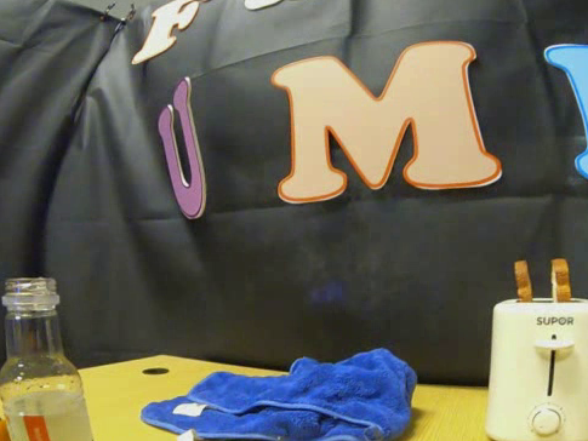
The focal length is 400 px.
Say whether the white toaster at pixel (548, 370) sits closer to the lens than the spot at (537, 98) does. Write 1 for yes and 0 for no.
1
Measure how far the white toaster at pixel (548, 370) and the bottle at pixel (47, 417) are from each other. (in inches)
I'd say 16.6 in.
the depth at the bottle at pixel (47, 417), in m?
About 0.183 m from the camera.
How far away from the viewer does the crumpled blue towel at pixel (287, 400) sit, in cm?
Looks like 39.0 cm.
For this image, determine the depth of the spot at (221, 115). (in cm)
Roughly 83.3 cm from the viewpoint.
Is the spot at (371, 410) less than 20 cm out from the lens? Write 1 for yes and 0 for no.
0
